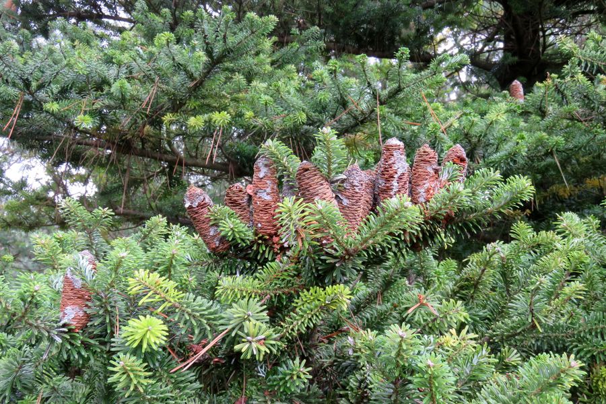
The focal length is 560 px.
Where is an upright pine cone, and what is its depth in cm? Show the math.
Location: (76, 297)
Opposite edges: (73, 330), (84, 250)
Apparent span = sqrt((84 - 73)**2 + (330 - 250)**2) = 81 px
True span ~ 7.2 cm
Distance from the camera = focal length * true span / apparent span = 560 * 7.2 / 81 = 49.8 cm
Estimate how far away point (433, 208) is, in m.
0.533
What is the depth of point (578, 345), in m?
0.632
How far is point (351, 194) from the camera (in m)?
0.555
